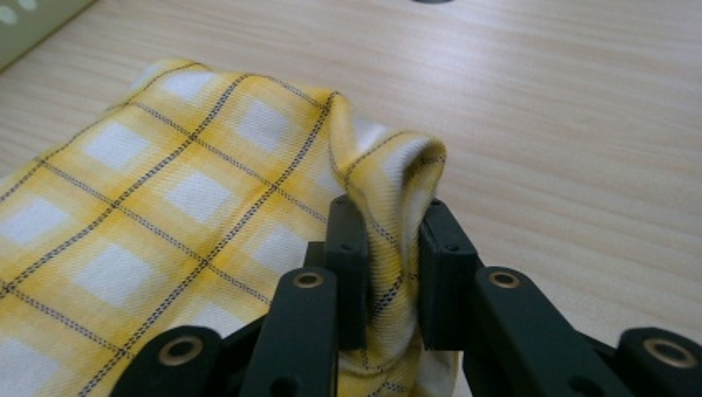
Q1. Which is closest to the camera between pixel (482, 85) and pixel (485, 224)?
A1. Pixel (485, 224).

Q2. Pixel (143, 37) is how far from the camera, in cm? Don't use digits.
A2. Twenty-four centimetres.

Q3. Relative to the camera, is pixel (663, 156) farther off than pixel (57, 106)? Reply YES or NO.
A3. NO.

